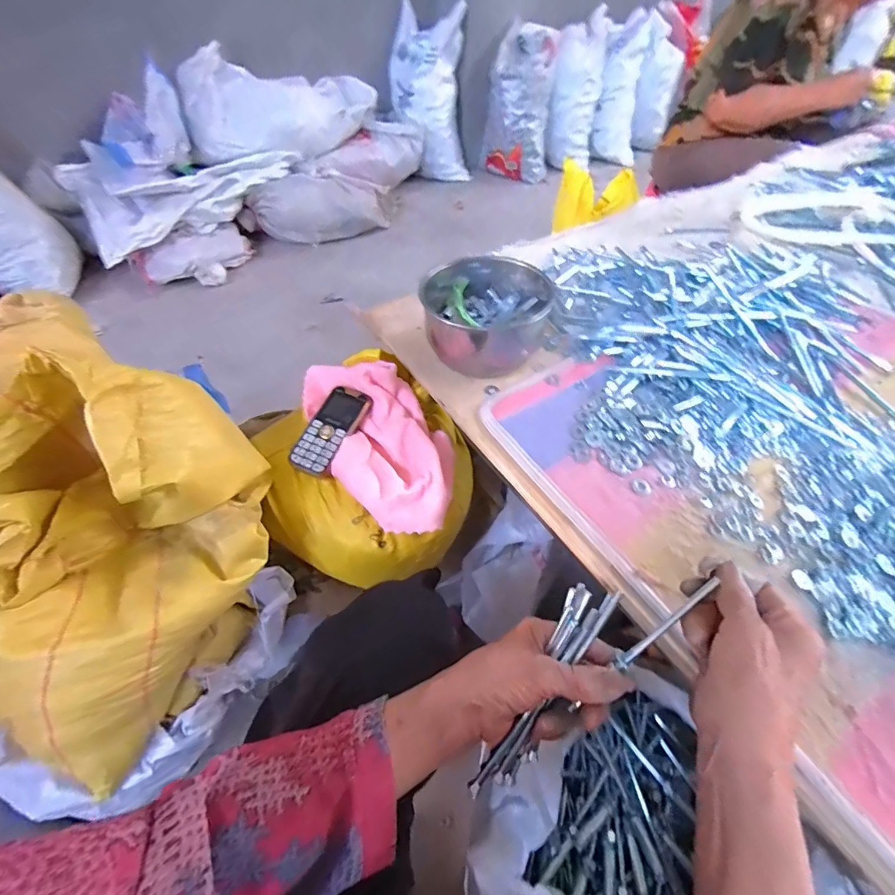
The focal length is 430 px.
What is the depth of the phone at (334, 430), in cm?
55.9
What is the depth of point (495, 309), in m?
0.54
